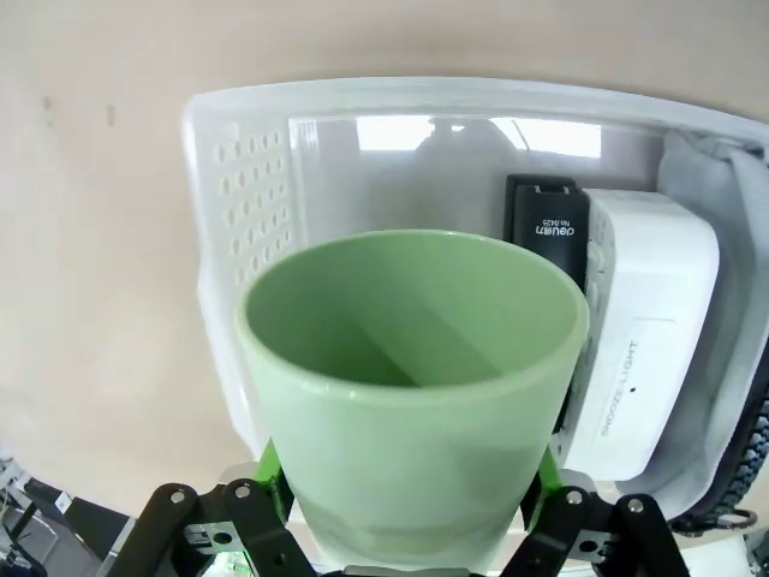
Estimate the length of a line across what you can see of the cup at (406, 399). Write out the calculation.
True size ~ 5.7 cm
Edge pixels: (259, 394), (560, 405)
Size in pixels = sqrt((560 - 259)**2 + (405 - 394)**2) = 301 px
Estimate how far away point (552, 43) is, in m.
0.157
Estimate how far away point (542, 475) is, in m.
0.103
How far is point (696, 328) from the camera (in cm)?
13.5
